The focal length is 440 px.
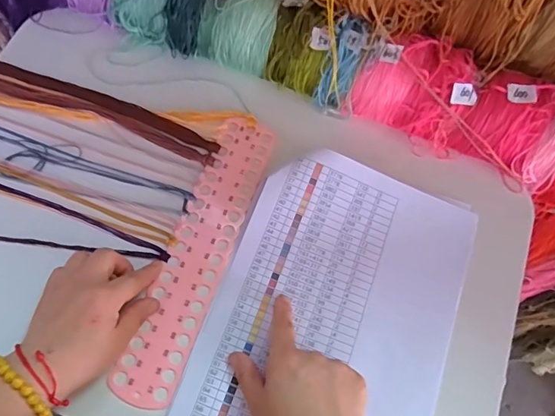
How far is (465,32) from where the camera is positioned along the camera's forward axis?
44.9cm

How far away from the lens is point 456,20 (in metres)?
0.439

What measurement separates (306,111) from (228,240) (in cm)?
16.9

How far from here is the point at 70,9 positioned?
1.586 feet

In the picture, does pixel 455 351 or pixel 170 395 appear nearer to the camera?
pixel 170 395

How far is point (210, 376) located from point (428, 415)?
0.190 meters

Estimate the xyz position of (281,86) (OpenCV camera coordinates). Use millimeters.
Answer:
(3, -131, 492)

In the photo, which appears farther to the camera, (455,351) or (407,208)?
(407,208)

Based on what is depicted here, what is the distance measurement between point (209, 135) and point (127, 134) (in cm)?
8.2

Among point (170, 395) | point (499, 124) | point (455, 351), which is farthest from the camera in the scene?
point (499, 124)

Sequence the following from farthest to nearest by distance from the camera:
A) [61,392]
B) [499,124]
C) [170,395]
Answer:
[499,124] > [170,395] > [61,392]

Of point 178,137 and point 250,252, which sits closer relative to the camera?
point 250,252

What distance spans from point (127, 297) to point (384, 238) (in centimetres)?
24.8

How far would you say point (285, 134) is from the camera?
0.468m

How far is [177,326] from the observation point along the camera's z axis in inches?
14.90

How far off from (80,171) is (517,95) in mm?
429

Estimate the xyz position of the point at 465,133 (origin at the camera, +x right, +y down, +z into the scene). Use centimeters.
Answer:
(18.7, -7.3, 46.3)

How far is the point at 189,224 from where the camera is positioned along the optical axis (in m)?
0.418

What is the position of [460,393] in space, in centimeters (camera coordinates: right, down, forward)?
(16.1, 16.5, 39.1)

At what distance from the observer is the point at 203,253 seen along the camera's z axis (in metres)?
0.408

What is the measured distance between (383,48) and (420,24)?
0.038m

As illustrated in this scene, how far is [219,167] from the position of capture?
1.463 ft

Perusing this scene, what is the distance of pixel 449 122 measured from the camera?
0.461m
